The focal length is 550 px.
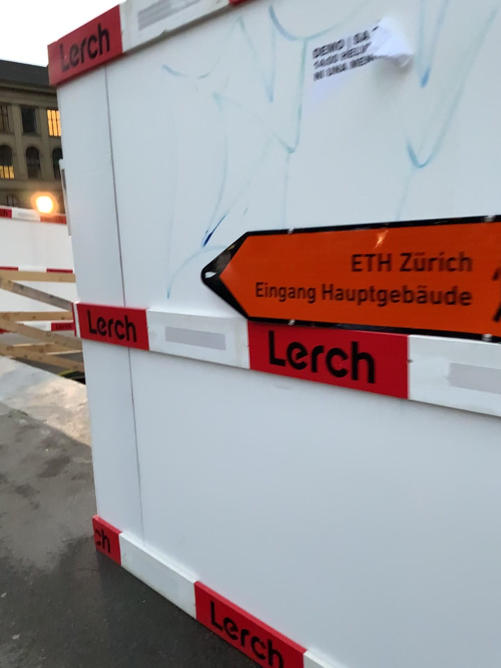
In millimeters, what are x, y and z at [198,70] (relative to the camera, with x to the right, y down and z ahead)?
(-148, -742, 1604)

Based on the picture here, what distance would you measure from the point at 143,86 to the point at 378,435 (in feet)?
4.28

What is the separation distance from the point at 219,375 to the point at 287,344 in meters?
0.34

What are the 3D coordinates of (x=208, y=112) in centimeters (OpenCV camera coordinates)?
(-12, -62, 160)

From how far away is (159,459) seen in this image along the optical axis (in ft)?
6.76

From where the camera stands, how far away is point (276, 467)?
1614 mm

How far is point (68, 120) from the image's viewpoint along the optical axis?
2129 millimetres

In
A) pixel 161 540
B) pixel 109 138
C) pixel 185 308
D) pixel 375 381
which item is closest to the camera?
pixel 375 381

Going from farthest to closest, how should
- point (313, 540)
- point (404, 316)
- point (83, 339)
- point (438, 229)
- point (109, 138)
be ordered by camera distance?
1. point (83, 339)
2. point (109, 138)
3. point (313, 540)
4. point (404, 316)
5. point (438, 229)

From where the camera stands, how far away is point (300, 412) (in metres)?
1.49

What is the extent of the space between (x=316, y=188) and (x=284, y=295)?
11.0 inches

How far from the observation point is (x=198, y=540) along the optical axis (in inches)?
77.2

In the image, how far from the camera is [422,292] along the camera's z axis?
118cm

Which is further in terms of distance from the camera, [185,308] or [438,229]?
[185,308]

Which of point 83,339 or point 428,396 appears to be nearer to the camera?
point 428,396

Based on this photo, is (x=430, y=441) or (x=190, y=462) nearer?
(x=430, y=441)

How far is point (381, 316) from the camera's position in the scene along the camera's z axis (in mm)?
1261

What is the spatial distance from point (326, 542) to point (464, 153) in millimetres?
1064

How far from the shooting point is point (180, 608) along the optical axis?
6.76 feet

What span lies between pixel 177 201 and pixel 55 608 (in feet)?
5.17

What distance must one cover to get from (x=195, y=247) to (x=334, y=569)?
3.34 feet

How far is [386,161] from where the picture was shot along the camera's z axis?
48.0 inches

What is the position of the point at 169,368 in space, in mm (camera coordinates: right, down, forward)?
(-276, 143, 1912)
